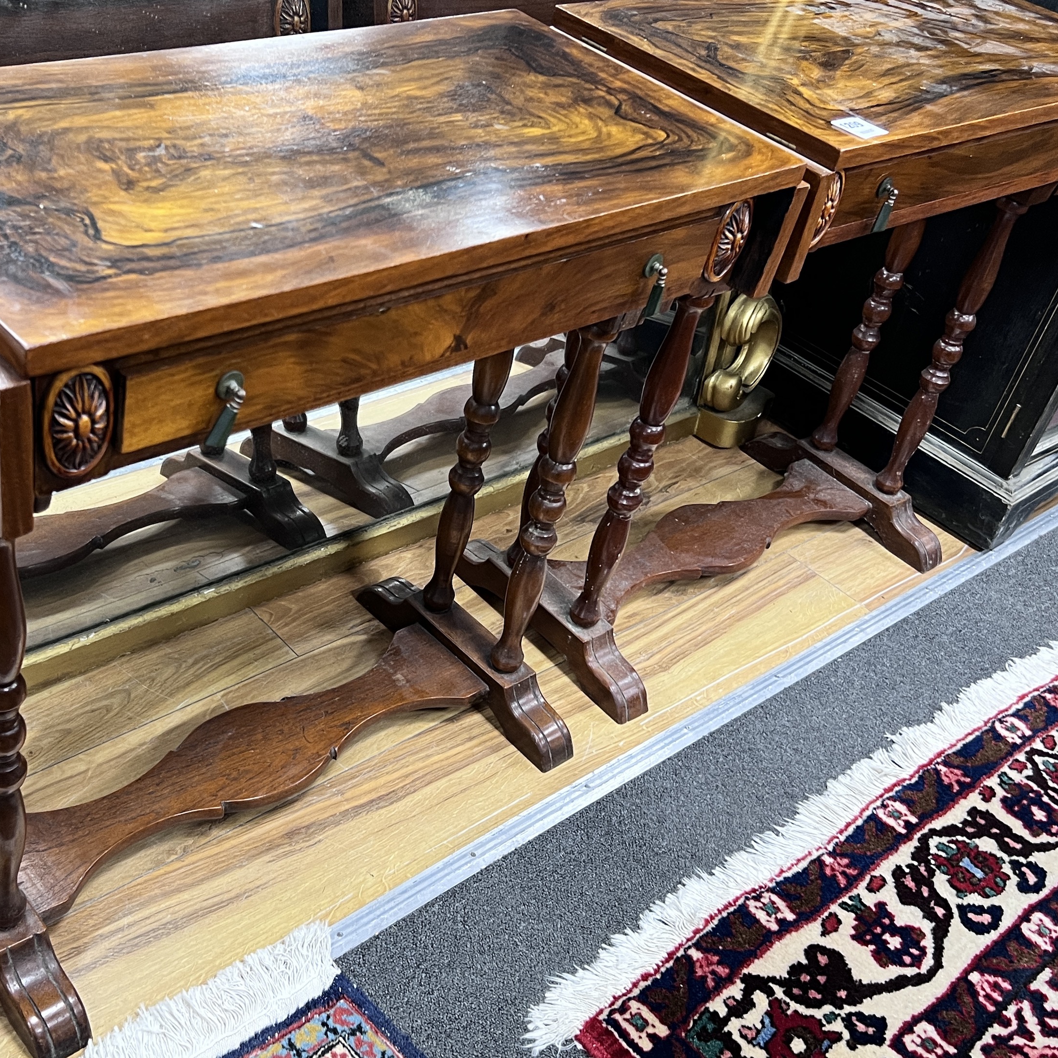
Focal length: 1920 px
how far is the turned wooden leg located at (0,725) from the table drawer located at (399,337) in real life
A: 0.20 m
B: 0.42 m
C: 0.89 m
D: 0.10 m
B: 0.42 m
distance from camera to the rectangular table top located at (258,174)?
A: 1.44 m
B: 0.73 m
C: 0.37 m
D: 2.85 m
A: 1.44 m
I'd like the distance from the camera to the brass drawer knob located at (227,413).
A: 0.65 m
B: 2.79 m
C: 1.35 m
C: 1.35 m
